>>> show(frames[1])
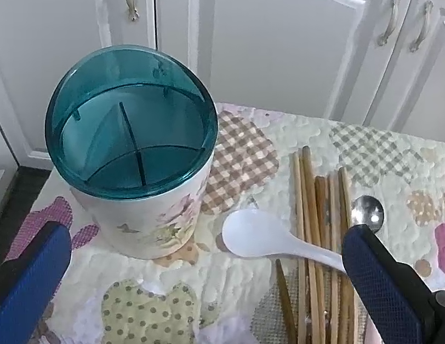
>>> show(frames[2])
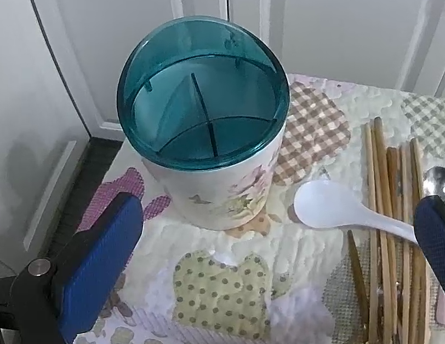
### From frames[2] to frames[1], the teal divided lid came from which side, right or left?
Right

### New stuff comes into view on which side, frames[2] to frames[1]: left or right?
Right

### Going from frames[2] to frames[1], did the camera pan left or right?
Right

